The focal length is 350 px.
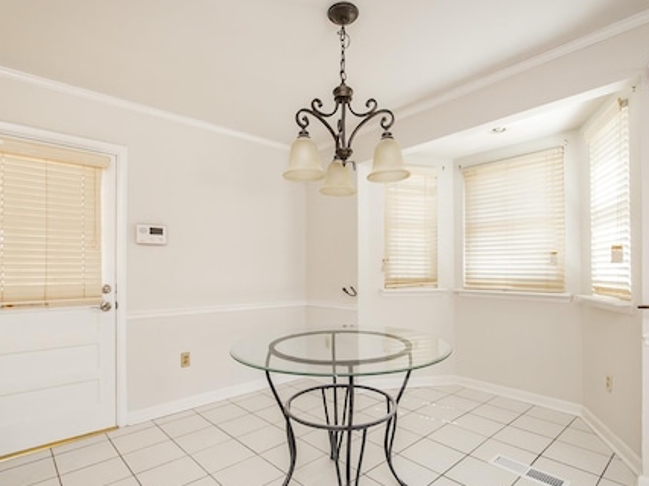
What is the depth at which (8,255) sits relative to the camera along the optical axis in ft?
8.13

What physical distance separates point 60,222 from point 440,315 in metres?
3.28

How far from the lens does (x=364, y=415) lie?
260 cm

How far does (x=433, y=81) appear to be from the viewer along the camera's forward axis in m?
2.58

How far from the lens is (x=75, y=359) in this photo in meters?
2.63

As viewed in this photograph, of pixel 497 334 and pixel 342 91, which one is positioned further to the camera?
pixel 497 334

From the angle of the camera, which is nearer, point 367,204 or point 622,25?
point 622,25

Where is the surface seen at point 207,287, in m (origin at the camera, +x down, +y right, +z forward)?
(0.44, -1.05, 3.28)

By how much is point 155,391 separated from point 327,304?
1.71 meters

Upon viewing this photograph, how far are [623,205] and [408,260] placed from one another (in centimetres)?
179

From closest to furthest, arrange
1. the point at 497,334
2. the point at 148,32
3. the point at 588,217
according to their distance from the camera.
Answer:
the point at 148,32
the point at 588,217
the point at 497,334

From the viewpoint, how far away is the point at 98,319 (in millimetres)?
2746

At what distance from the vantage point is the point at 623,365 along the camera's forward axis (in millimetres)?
1985

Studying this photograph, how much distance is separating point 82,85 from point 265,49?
57.8 inches

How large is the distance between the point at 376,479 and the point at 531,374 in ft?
6.10

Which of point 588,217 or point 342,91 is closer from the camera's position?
point 342,91

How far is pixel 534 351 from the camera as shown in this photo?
113 inches

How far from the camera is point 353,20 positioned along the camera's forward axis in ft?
6.30

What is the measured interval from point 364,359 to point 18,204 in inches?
99.7

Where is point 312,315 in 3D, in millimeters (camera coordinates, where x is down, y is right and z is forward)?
(827, -105, 3818)

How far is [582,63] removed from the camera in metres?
2.05

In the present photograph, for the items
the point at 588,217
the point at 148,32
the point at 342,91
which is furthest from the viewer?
the point at 588,217

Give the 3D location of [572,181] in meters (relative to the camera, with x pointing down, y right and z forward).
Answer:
(-0.49, 2.07, 2.79)
